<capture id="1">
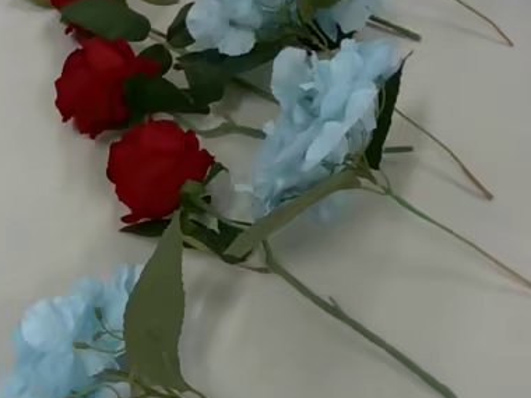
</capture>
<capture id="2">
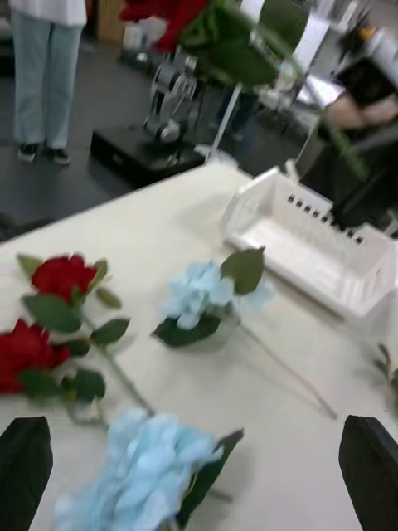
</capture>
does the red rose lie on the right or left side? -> Left
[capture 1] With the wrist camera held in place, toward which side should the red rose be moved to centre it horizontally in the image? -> Right
